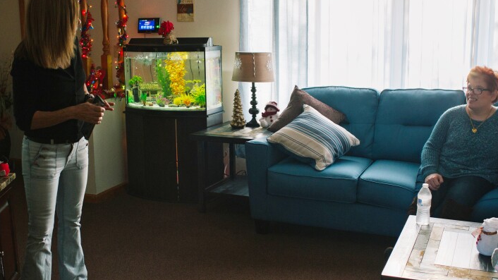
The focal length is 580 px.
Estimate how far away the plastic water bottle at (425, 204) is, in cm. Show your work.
Edges: (425, 183), (422, 225)
Physical size: about 20.8 cm
Apparent size = sqrt((425 - 422)^2 + (225 - 183)^2) = 42 px
Depth = focal length * physical size / apparent size = 580 * 20.8 / 42 = 287.2 cm
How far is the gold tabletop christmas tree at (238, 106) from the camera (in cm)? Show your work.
Edges: (239, 90), (234, 129)
Physical size: about 31.2 cm
Apparent size = sqrt((239 - 234)^2 + (129 - 90)^2) = 39 px
Depth = focal length * physical size / apparent size = 580 * 31.2 / 39 = 464.0 cm
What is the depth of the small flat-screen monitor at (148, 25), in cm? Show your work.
Edges: (137, 25), (160, 25)
Physical size: about 19.5 cm
Apparent size = 160 - 137 = 23 px
Depth = focal length * physical size / apparent size = 580 * 19.5 / 23 = 491.7 cm
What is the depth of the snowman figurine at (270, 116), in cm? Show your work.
Edges: (276, 102), (263, 127)
Physical size: about 22.2 cm
Apparent size = sqrt((276 - 263)^2 + (127 - 102)^2) = 28 px
Depth = focal length * physical size / apparent size = 580 * 22.2 / 28 = 459.9 cm
